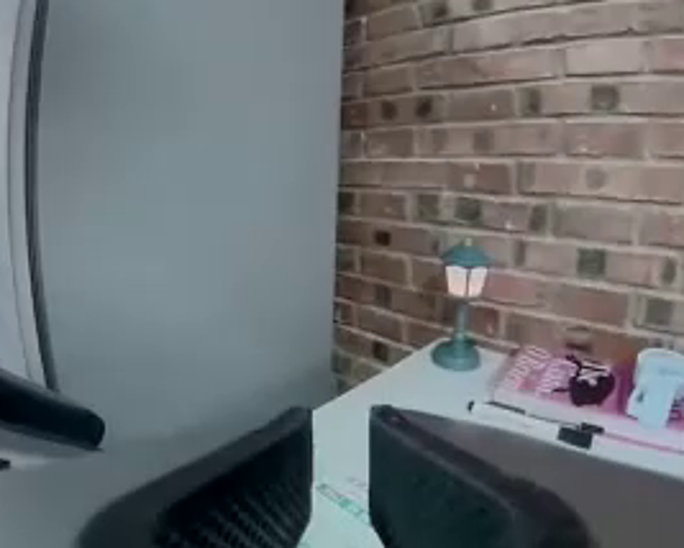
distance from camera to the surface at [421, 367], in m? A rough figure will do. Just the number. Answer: 0.57
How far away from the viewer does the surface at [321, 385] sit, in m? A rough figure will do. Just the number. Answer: 0.77
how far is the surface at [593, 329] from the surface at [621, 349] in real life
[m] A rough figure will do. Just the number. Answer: 0.05
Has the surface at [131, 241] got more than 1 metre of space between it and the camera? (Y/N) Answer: N
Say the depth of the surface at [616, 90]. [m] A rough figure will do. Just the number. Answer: 0.44
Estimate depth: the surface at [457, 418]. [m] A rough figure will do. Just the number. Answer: 0.44
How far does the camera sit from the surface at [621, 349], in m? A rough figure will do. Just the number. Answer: 0.50
